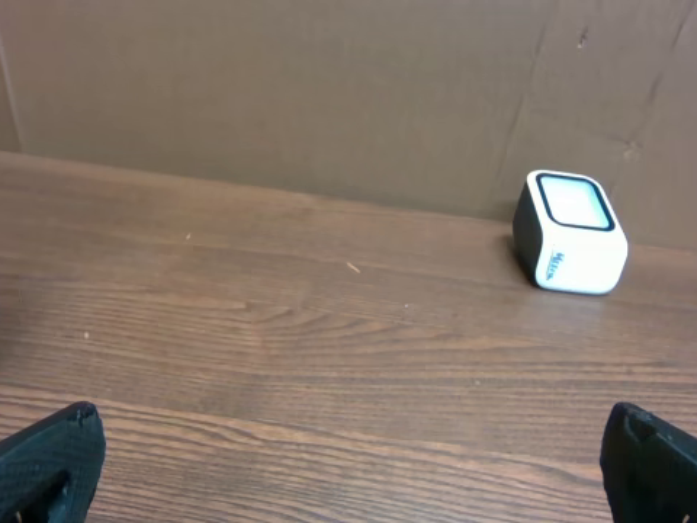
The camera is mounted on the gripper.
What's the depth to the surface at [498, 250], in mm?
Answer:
550
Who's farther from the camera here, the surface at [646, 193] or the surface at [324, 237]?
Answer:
surface at [646, 193]
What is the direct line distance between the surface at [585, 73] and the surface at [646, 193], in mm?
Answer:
183
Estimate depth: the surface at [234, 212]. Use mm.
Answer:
548
